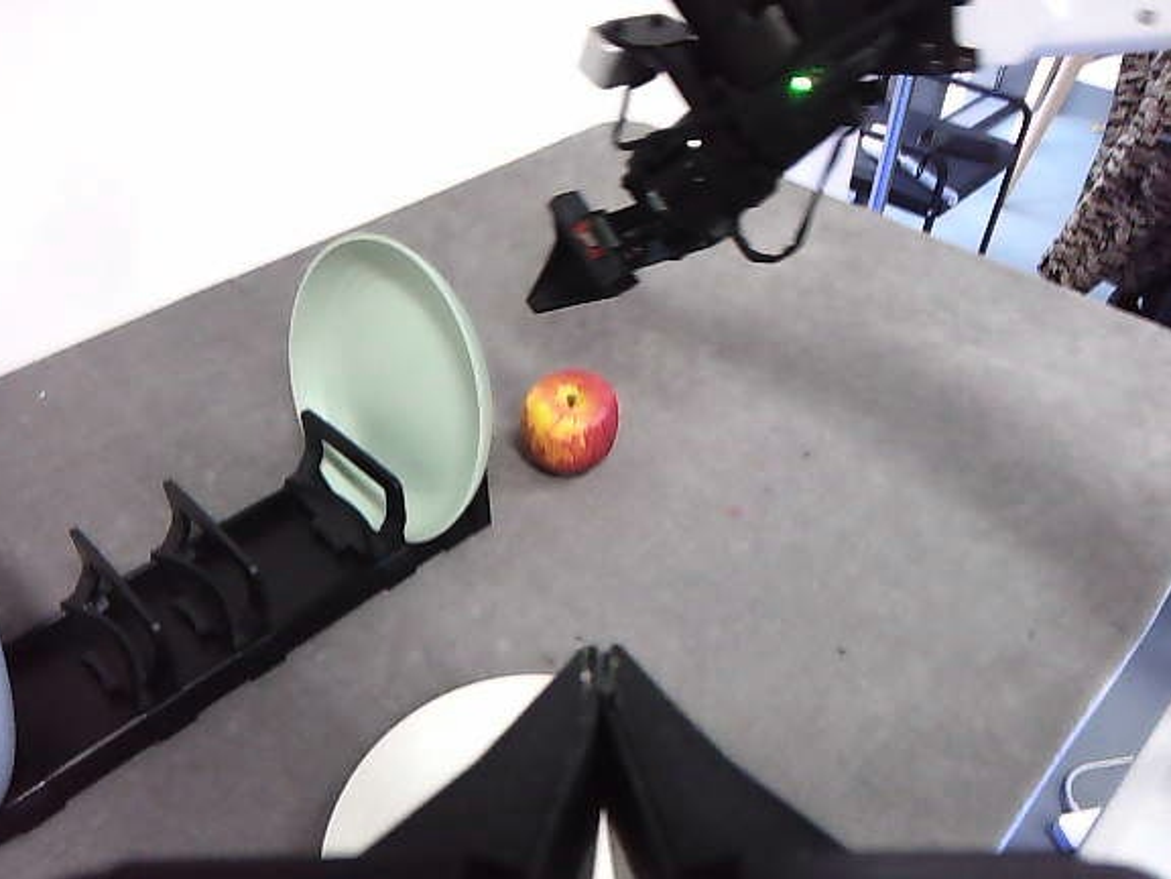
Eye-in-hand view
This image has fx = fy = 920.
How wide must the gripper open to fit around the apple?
6.9 centimeters
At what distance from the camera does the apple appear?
65.9 centimeters
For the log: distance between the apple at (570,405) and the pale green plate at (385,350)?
13.3 centimeters
